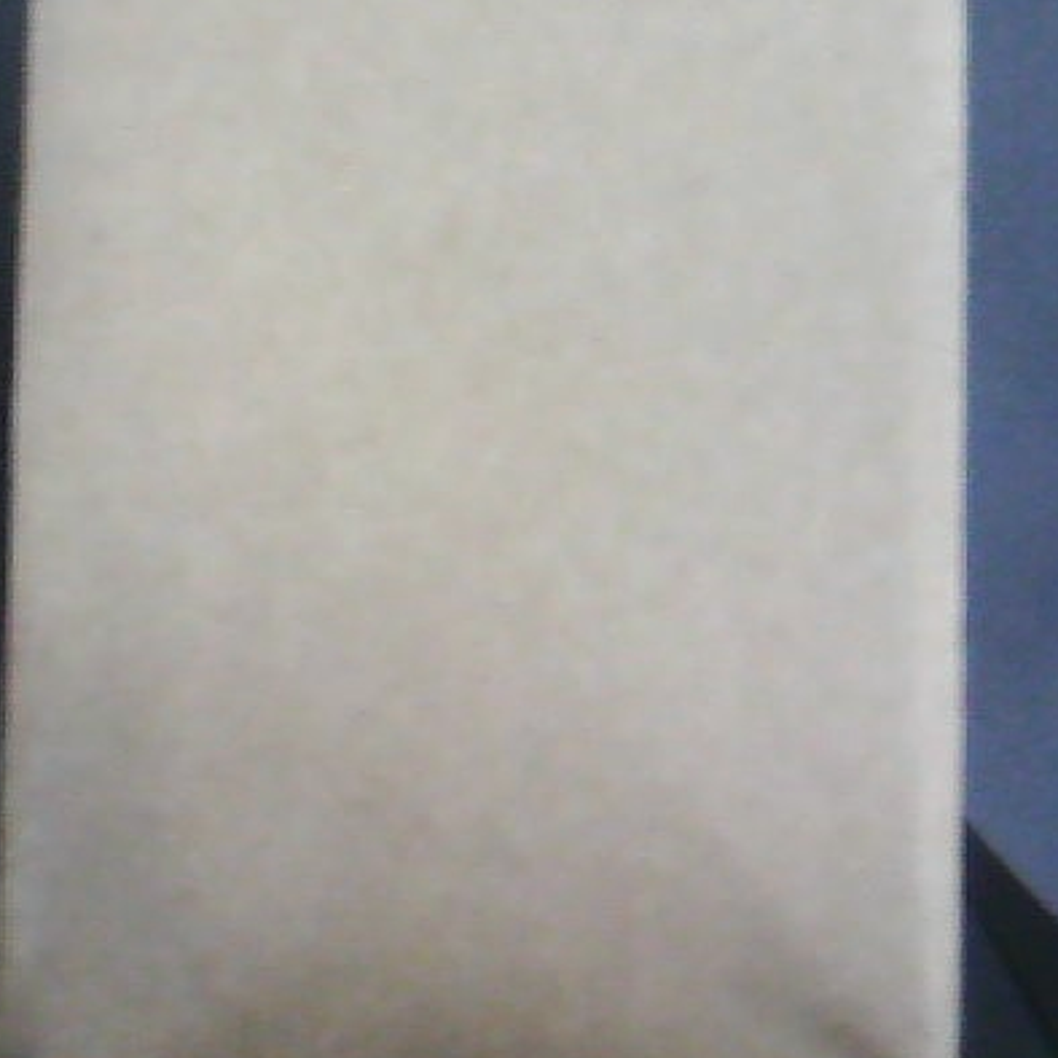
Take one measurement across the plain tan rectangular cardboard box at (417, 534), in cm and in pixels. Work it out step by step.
True size ~ 5.6 cm
Opposite edges: (17, 534), (959, 534)
Size in the image = 959 - 17 = 942 px
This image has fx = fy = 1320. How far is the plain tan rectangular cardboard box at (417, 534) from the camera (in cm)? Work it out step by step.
Depth = focal length * true size / size in the image = 1320 * 5.6 / 942 = 7.8 cm
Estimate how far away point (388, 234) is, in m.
0.08
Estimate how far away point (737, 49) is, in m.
0.08
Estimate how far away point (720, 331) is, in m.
0.08
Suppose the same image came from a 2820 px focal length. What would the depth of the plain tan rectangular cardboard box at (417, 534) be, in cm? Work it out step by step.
Depth = focal length * true size / size in the image = 2820 * 5.6 / 942 = 16.8 cm
